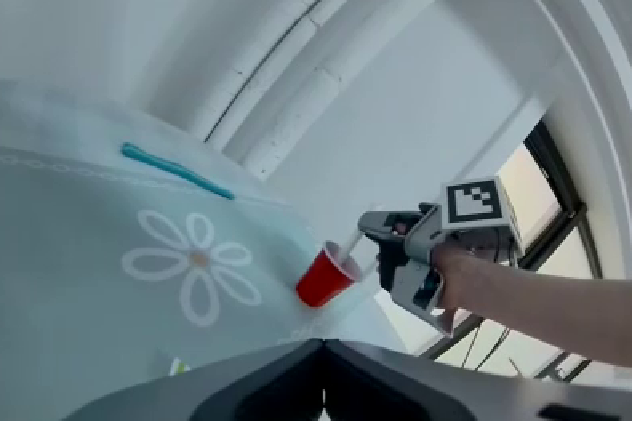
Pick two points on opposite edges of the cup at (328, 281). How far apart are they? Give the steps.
Real size ≈ 5.1 cm
Edge pixels: (311, 264), (338, 291)
Size in the image = √((338 − 311)² + (291 − 264)²) = 38 px
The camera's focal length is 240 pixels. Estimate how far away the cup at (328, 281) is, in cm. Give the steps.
Distance from the camera = focal length × real size / size in the image = 240 × 5.1 / 38 = 32.2 cm
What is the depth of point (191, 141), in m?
0.464
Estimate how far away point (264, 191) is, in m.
0.553
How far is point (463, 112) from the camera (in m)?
0.722
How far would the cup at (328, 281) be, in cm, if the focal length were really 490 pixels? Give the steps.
Distance from the camera = focal length × real size / size in the image = 490 × 5.1 / 38 = 65.8 cm
